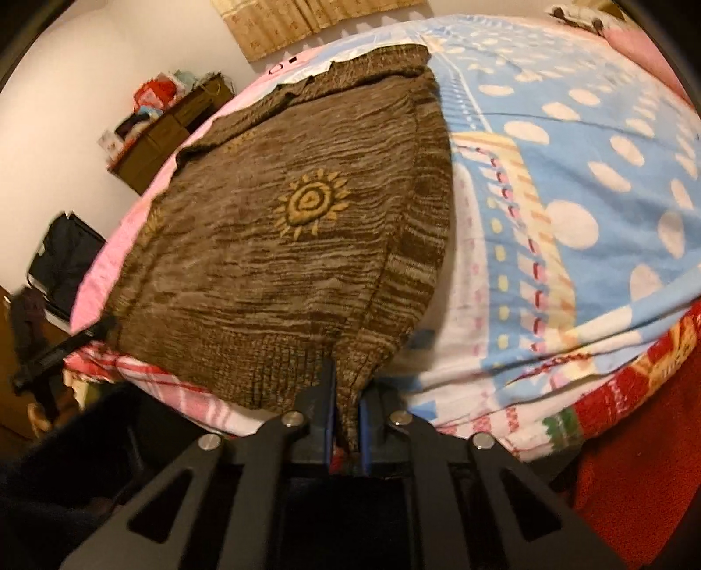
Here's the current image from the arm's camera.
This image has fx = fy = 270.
Between the brown cabinet located at 171,131 and the folded sleeve located at 416,245, the one that comes first in depth is the folded sleeve.
The spot at pixel 429,153 sits 129 millimetres from the camera.
Of the spot at pixel 472,349 and the spot at pixel 382,112, the one nearer the lens is the spot at pixel 472,349.
Looking through the camera, the spot at pixel 472,142 is about 131 millimetres away.
Of the spot at pixel 210,244 and the spot at pixel 554,311, the one sitting further away is the spot at pixel 210,244.
